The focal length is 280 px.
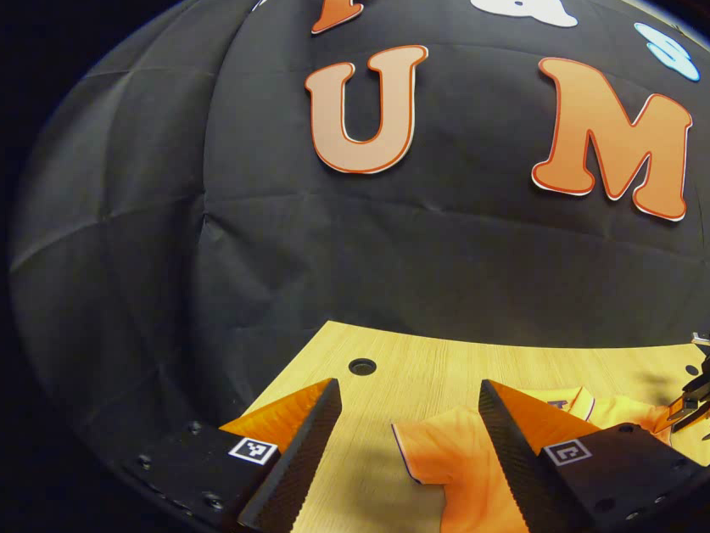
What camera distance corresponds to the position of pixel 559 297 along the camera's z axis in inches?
17.31

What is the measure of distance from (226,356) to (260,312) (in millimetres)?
226

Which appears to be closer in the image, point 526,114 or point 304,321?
point 526,114

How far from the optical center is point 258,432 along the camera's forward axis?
0.292 feet

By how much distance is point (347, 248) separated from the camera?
0.575 meters

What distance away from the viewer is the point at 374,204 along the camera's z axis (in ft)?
1.695

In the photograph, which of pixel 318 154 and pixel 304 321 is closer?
pixel 318 154

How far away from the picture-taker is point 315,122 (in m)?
0.487

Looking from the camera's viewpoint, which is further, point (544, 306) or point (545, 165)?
point (544, 306)

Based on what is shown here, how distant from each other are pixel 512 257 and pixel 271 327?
0.610 metres

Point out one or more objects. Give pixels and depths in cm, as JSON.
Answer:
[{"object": "black cloth wall", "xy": [421, 262], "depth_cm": 52.8}]

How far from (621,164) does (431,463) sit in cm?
63.3

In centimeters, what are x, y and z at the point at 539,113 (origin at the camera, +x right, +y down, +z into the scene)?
(29.4, -30.7, 31.3)

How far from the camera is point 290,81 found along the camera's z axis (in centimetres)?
46.1

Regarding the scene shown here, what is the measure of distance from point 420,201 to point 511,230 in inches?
7.14

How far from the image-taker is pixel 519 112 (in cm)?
33.0

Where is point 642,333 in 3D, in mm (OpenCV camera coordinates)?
(707, 197, 369)

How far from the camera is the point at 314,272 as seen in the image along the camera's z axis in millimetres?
624
